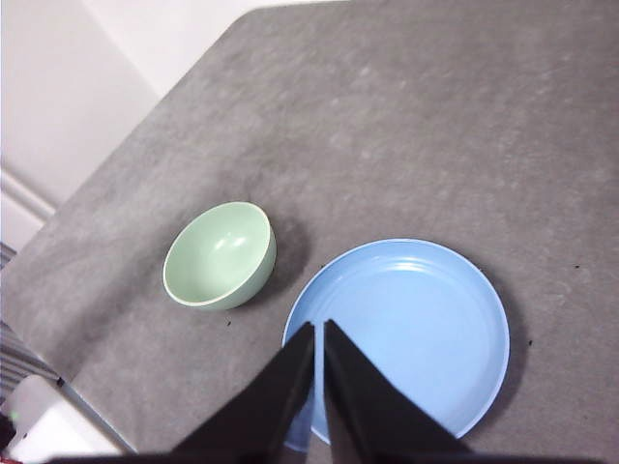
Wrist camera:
When the bowl located at (220, 253) and the plate located at (411, 333) are compared by camera distance, the farther is the bowl.
The vector from the bowl located at (220, 253) to the plate located at (411, 333) has a length of 0.271m.
Relative to the camera, the spot at pixel (12, 33) sits at a depth of 1.107m.
